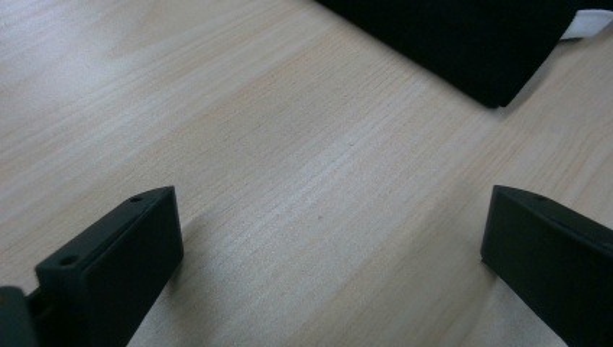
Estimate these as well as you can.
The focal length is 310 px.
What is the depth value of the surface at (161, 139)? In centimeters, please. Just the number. 12.1
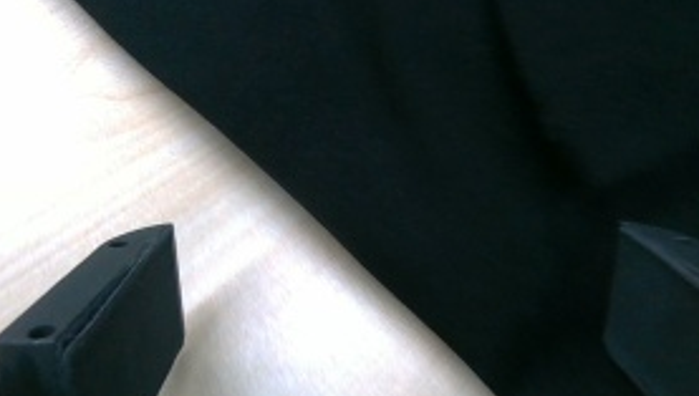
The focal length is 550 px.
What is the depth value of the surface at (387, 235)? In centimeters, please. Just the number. 10.1
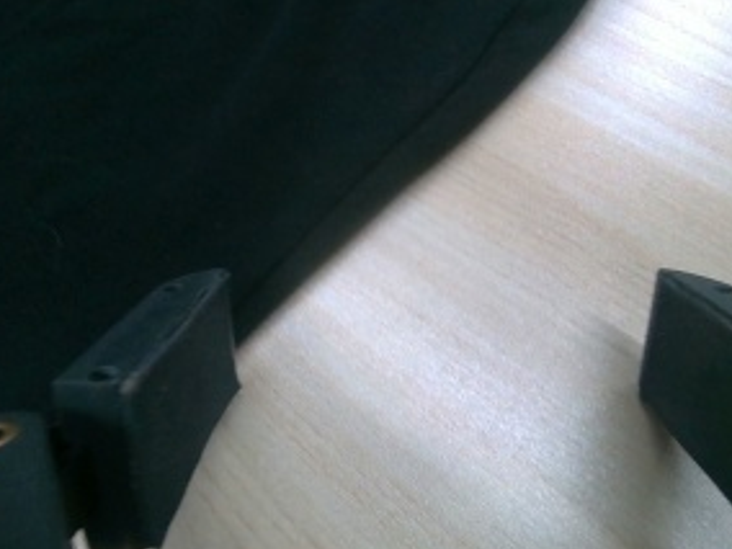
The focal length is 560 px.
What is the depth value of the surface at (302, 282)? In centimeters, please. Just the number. 12.7
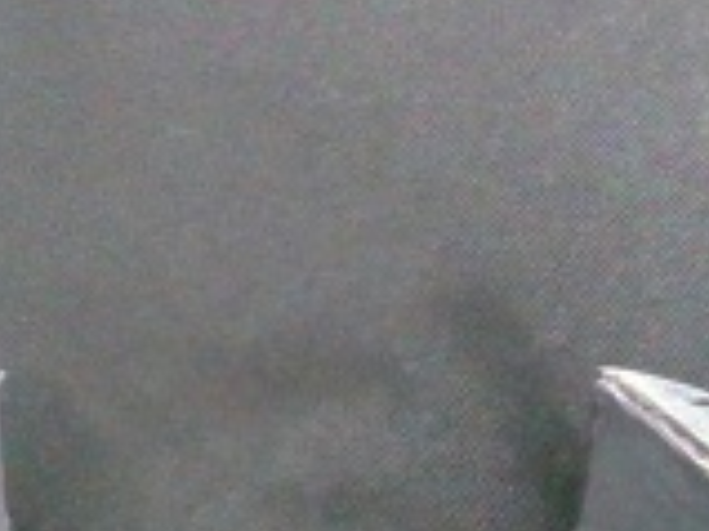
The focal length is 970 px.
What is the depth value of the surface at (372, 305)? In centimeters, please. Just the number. 14.6
